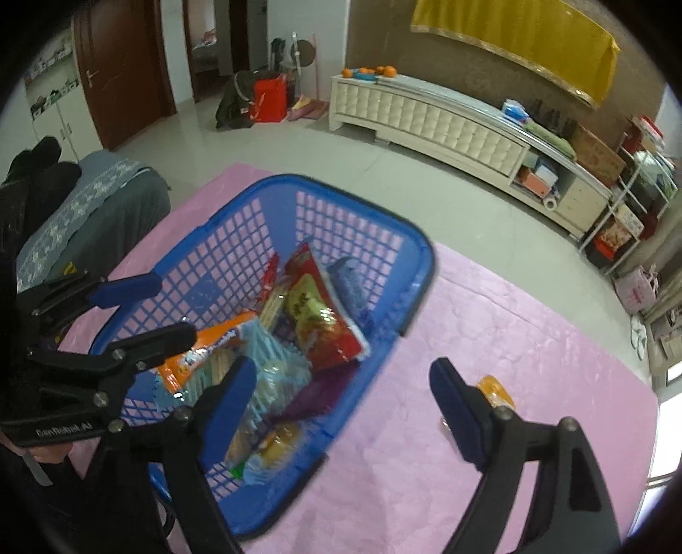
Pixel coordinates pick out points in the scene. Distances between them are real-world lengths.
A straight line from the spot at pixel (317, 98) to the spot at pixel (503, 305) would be 1959 millimetres long.
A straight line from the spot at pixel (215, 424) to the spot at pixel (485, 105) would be 1626 millimetres long.
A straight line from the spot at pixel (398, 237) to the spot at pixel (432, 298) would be 137 millimetres long.
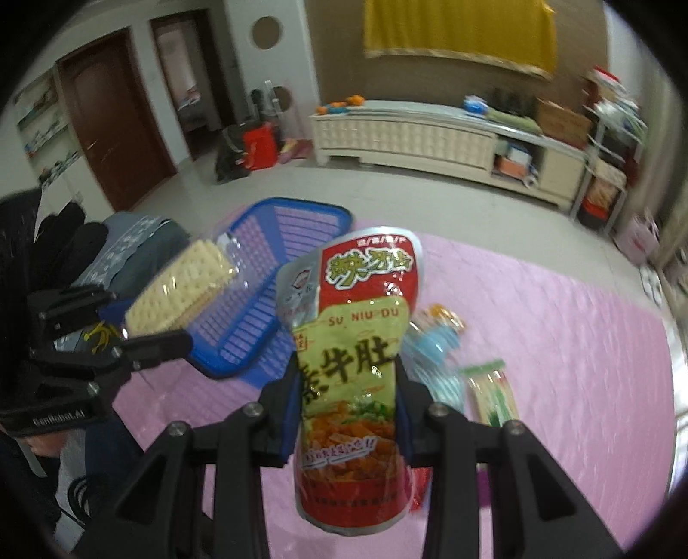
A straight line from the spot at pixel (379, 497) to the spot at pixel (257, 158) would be 2106 millimetres long.
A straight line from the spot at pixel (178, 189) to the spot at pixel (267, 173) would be 983 millimetres long.
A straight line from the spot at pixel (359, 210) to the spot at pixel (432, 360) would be 1136 millimetres long.
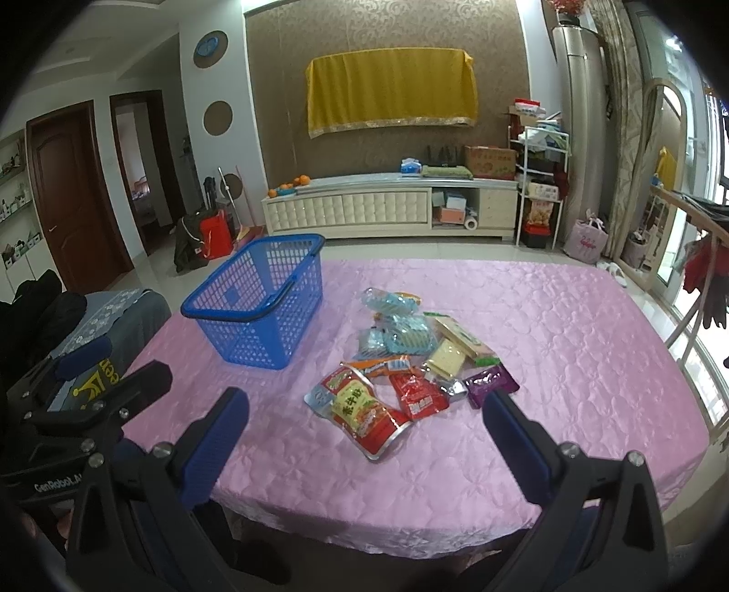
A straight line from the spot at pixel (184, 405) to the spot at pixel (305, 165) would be 1983 millimetres long.
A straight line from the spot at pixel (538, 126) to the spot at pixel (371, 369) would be 1822 millimetres long.
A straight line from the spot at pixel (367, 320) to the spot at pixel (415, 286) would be 140 millimetres long.
